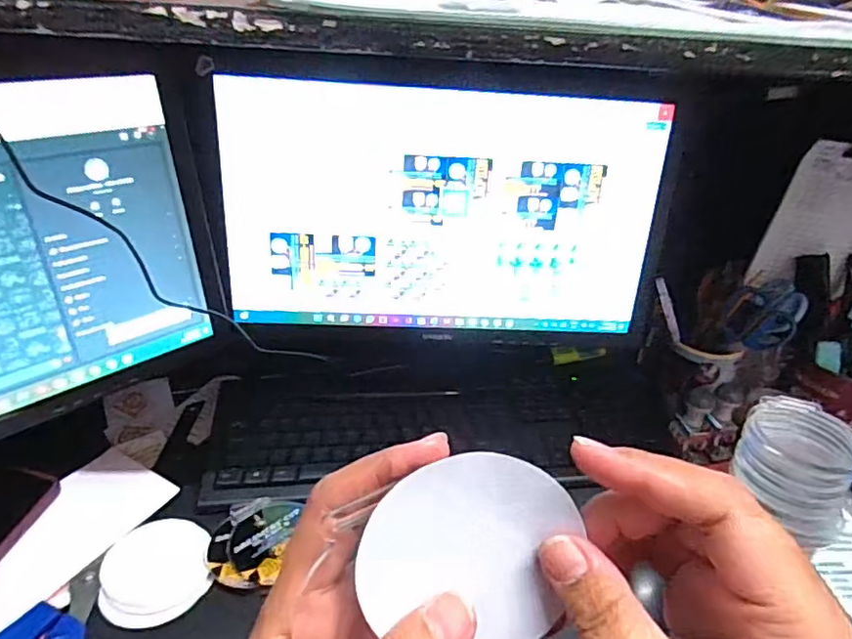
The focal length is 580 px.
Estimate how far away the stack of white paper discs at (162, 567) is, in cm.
44.7
